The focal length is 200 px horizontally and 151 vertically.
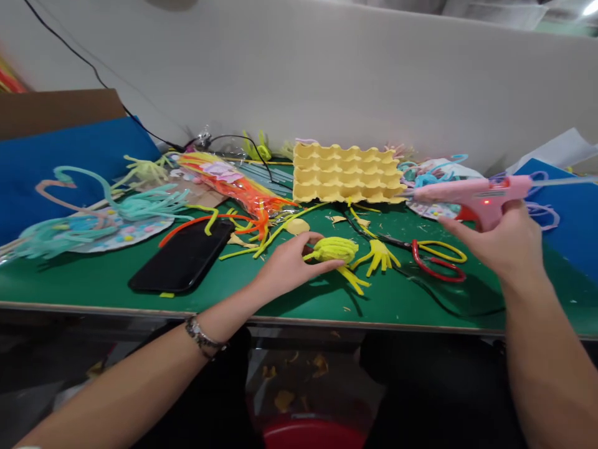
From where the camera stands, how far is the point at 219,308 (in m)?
0.219

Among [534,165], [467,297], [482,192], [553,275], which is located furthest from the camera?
[534,165]

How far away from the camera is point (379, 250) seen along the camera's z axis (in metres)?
0.313

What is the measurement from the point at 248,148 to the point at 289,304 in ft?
1.854

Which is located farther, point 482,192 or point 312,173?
point 312,173

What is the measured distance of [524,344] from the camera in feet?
0.556

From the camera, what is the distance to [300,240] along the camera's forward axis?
0.257 m

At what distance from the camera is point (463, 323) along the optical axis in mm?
232

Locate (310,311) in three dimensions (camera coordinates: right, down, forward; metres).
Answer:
(0.017, 0.147, 0.253)

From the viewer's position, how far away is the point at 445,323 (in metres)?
0.234

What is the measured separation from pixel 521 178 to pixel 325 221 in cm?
28.7

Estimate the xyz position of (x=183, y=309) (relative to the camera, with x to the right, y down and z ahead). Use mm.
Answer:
(-139, 138, 264)

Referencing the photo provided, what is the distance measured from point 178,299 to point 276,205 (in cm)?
24.2

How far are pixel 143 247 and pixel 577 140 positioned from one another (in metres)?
0.851

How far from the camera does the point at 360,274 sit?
296 millimetres

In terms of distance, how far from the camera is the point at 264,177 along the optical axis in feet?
1.773

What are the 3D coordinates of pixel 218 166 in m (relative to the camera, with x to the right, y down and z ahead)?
(-0.172, -0.169, 0.456)

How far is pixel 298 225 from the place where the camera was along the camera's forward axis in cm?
36.1

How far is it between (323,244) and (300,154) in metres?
0.338

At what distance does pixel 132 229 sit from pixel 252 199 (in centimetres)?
20.4

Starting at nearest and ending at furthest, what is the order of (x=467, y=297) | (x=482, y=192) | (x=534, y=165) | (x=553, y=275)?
1. (x=482, y=192)
2. (x=467, y=297)
3. (x=553, y=275)
4. (x=534, y=165)

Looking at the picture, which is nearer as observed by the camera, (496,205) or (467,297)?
(496,205)

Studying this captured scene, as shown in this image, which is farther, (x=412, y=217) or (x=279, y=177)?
(x=279, y=177)
